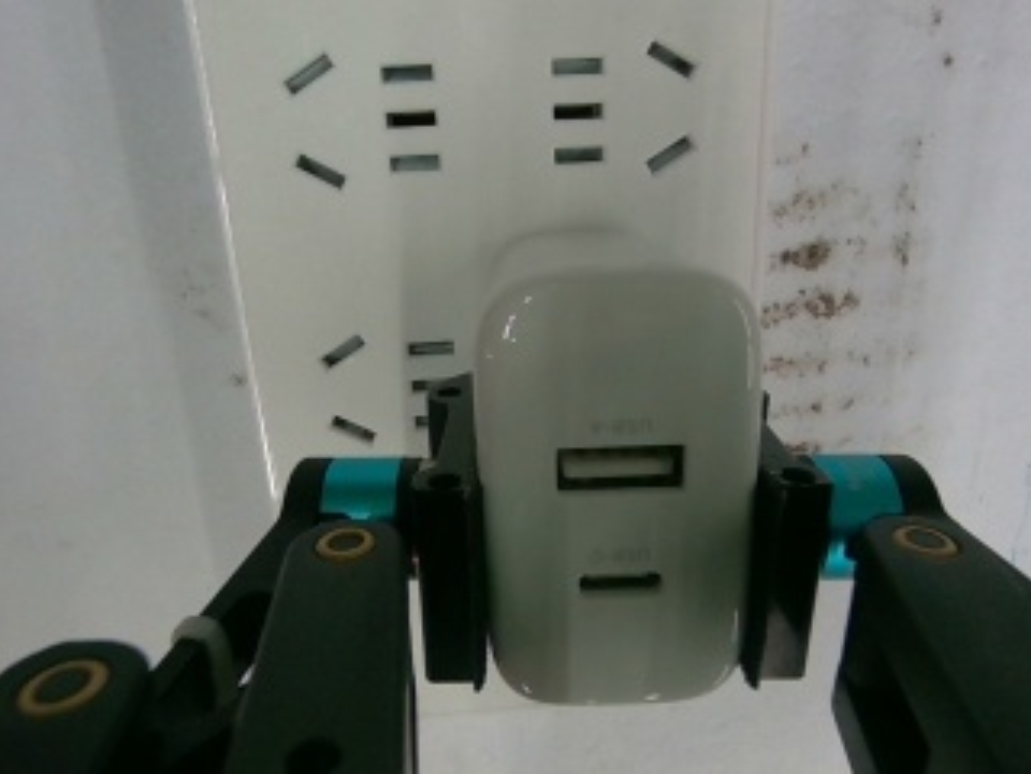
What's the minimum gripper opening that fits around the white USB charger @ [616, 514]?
30 millimeters

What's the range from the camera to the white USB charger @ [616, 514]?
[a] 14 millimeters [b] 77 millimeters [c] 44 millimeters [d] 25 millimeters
[b] 77 millimeters

